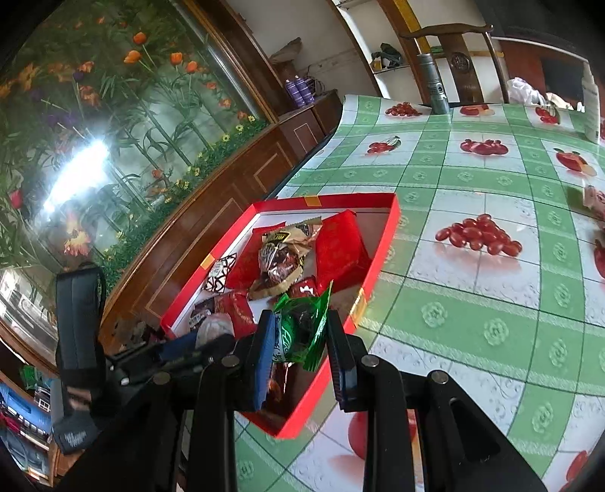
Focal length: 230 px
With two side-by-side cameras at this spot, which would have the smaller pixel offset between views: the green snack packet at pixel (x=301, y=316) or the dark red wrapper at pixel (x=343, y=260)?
The dark red wrapper

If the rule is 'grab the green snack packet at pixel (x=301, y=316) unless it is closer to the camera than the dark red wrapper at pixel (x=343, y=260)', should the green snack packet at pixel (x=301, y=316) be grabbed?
No

